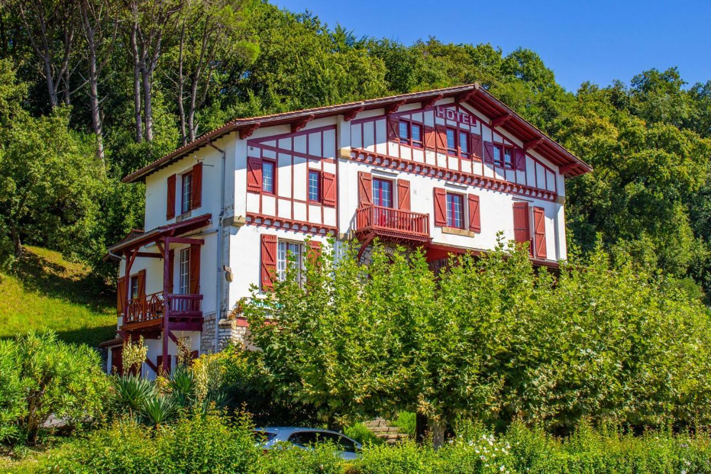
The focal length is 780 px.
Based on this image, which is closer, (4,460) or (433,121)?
(4,460)

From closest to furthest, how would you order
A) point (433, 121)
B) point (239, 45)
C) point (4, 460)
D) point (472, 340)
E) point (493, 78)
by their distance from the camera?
1. point (4, 460)
2. point (472, 340)
3. point (433, 121)
4. point (239, 45)
5. point (493, 78)

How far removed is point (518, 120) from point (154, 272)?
15264mm

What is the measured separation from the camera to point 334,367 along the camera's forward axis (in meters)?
14.8

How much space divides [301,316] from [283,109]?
31.5m

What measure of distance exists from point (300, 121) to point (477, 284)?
10756 millimetres

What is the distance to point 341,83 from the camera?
4891 cm

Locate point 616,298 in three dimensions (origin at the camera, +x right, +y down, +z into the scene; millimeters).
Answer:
(6256, 1476, 18781)

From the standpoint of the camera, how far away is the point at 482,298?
1670 cm

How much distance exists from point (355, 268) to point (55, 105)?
27667 mm

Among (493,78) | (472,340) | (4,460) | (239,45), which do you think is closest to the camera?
(4,460)

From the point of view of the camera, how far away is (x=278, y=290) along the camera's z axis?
16641 mm

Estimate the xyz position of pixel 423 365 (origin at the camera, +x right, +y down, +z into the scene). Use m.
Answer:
(1.33, 2.53, 15.39)

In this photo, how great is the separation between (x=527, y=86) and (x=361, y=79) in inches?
751

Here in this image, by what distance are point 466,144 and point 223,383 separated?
16476 millimetres

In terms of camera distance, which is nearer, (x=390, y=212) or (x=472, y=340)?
(x=472, y=340)

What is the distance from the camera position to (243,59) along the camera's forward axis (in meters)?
47.3

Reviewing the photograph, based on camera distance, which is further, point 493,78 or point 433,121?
point 493,78

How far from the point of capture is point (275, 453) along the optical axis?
40.4ft

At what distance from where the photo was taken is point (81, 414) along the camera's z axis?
15102 millimetres

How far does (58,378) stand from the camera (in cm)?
1485

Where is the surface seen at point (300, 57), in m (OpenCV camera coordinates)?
(-3.60, -11.69, 51.12)

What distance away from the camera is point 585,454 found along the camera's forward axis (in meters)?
14.8
